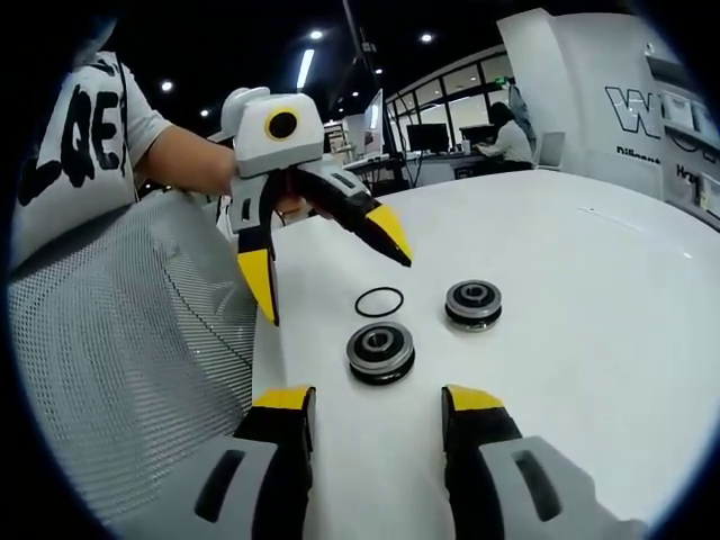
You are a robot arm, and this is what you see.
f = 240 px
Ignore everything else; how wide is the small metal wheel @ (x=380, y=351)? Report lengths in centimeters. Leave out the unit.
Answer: 4.0
